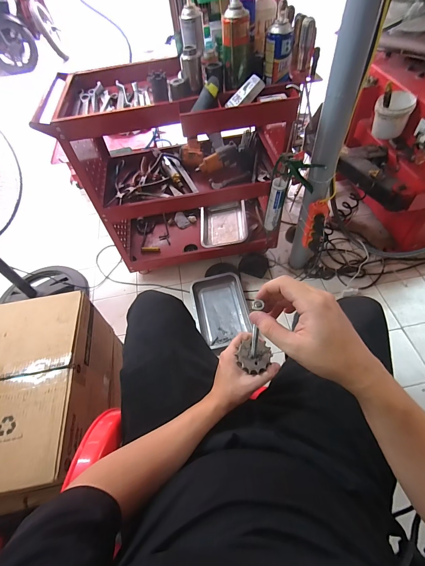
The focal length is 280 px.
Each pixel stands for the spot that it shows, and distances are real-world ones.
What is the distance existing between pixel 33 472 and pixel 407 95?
1593mm

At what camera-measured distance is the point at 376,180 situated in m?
1.022

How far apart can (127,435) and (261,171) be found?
1.031 m

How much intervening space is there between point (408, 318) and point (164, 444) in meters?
1.126

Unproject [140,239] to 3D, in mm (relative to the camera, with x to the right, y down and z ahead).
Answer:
(-359, -216, 1411)

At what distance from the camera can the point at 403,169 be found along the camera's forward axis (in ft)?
3.442

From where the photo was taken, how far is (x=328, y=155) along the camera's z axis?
33.47 inches

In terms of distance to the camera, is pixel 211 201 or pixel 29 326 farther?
pixel 211 201

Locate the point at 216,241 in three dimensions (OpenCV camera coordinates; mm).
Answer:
(20, -195, 1329)

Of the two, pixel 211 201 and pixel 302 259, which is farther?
pixel 211 201

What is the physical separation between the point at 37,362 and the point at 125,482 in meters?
0.394

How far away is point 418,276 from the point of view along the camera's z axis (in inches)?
48.41

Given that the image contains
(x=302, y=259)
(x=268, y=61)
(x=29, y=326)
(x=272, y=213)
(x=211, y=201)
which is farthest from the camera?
(x=211, y=201)

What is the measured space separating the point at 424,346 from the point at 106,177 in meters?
1.390

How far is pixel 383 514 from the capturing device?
1.280ft

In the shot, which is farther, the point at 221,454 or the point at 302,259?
the point at 302,259

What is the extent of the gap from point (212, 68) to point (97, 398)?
0.889m

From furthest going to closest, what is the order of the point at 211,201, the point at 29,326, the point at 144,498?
the point at 211,201 > the point at 29,326 > the point at 144,498

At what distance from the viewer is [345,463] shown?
39.5 cm

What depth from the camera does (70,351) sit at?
0.620 metres

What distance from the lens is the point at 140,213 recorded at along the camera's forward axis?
4.751ft

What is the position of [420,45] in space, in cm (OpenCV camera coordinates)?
(77.6, -88.4, 105.4)

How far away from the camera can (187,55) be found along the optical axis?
0.701 meters
